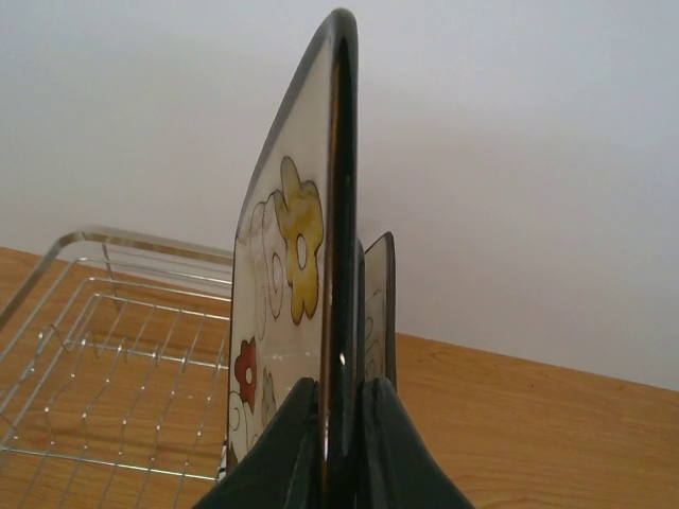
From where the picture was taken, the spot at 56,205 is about 45.5 cm away.
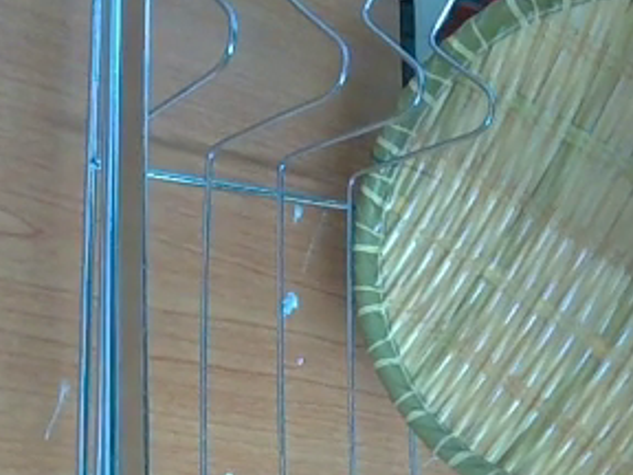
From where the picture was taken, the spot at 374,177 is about 32.5 cm away.
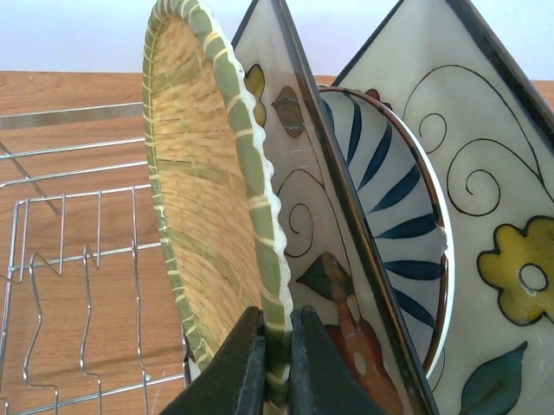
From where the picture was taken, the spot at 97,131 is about 36.8 cm away.
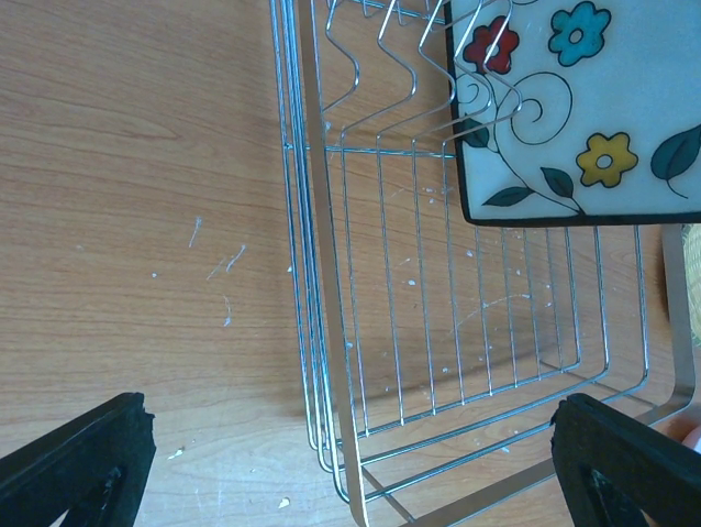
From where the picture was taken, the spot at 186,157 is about 26.6 cm away.
